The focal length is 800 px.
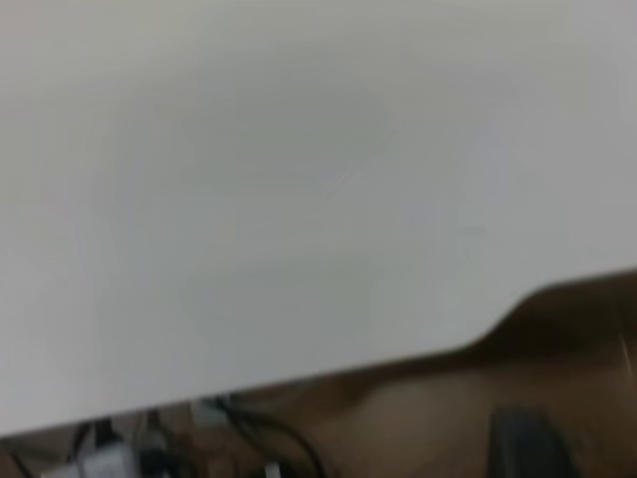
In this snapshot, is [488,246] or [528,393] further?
[528,393]

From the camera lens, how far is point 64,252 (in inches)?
17.93

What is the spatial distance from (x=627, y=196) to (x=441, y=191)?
10.2cm

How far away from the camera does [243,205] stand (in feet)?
1.50

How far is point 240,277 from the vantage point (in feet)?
1.47

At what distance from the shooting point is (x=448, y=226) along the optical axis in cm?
45.0

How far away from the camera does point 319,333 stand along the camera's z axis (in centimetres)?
44.2

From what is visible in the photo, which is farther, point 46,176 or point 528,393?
point 528,393

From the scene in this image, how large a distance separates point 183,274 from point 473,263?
0.16 meters

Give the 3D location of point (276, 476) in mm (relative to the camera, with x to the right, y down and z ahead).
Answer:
(-61, 341, 1137)

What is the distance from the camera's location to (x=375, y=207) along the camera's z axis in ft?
1.49

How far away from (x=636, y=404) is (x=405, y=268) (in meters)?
0.84

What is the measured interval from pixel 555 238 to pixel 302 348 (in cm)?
15.4

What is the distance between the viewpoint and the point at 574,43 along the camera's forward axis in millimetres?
465

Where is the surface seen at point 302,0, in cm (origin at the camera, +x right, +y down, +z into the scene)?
(-0.9, -13.9, 47.7)

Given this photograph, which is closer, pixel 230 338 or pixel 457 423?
pixel 230 338

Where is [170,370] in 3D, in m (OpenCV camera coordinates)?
(-0.082, 0.073, 0.441)

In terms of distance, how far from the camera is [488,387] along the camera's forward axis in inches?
45.39

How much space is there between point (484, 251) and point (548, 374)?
2.537 feet

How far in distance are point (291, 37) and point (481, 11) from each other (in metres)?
0.11

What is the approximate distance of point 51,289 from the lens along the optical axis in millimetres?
452
